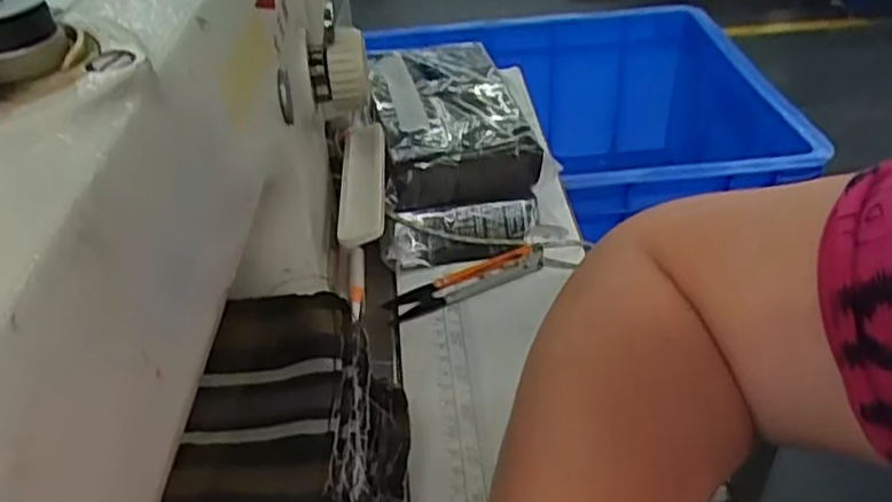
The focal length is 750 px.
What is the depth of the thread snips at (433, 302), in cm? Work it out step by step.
Opposite edges: (387, 309), (542, 248)
True size ≈ 9.8 cm
Size in pixels = sqrt((542 - 387)^2 + (309 - 248)^2) = 167 px
Depth = focal length * true size / size in pixels = 750 * 9.8 / 167 = 44.0 cm
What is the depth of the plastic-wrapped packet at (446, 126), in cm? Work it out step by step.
Opposite edges: (388, 167), (542, 148)
True size ≈ 10.3 cm
Size in pixels = sqrt((542 - 388)^2 + (167 - 148)^2) = 155 px
Depth = focal length * true size / size in pixels = 750 * 10.3 / 155 = 49.8 cm
